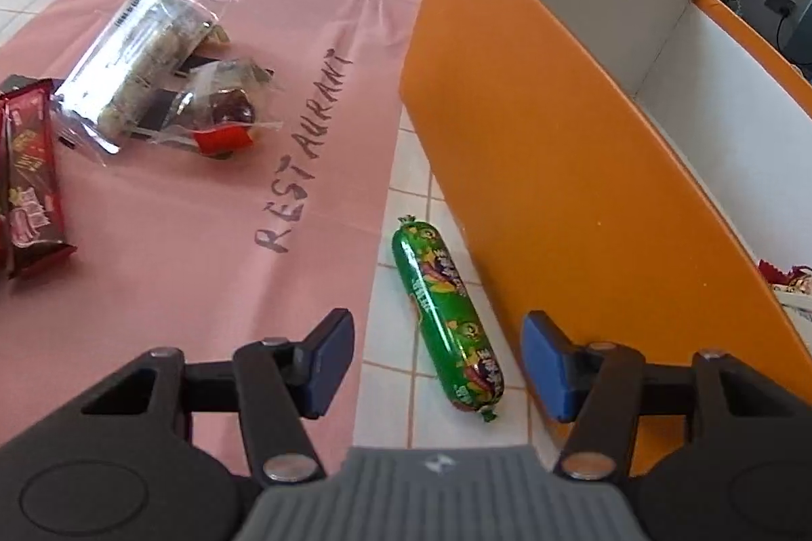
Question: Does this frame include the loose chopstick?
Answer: No.

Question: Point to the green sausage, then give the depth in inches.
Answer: (449, 321), 7.4 in

